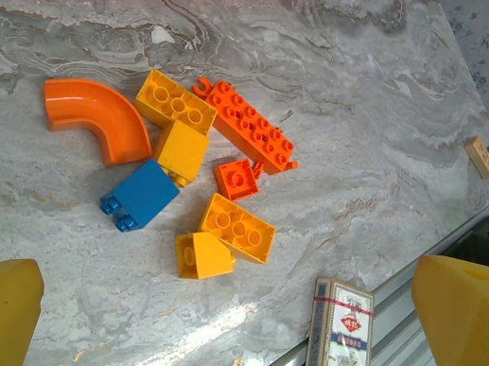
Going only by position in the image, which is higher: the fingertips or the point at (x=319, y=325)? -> The fingertips are higher in the image.
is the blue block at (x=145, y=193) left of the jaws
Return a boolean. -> True
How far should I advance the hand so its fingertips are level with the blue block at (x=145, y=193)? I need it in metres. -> Looks like 0.141 metres.
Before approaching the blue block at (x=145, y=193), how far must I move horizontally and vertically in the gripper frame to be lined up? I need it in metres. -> It's 0.053 metres left and 0.069 metres down in the gripper's frame.
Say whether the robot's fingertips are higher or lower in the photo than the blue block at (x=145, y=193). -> The robot's fingertips are lower in the photo.
